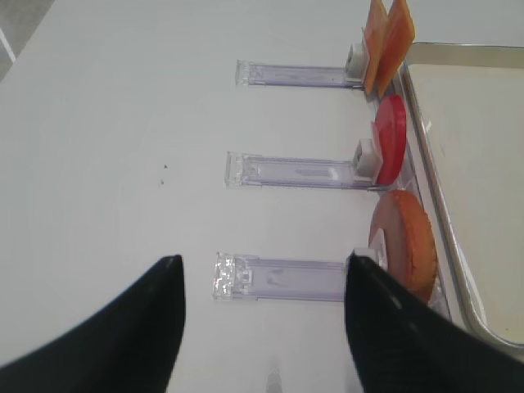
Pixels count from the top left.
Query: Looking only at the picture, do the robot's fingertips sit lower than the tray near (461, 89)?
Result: Yes
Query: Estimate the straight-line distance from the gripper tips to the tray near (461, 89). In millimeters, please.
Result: Approximately 450mm
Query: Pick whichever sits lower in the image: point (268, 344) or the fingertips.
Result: Point (268, 344)
